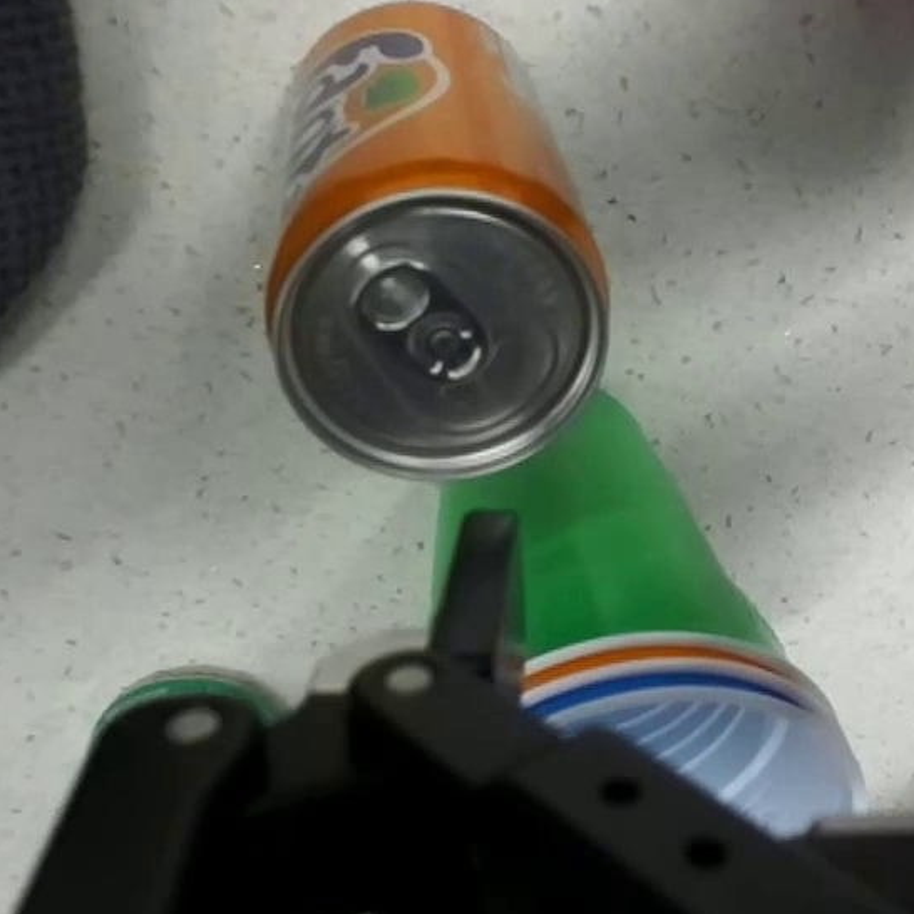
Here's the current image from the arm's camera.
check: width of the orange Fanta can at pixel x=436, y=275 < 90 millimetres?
yes
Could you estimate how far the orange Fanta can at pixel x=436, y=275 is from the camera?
approx. 19.2 centimetres
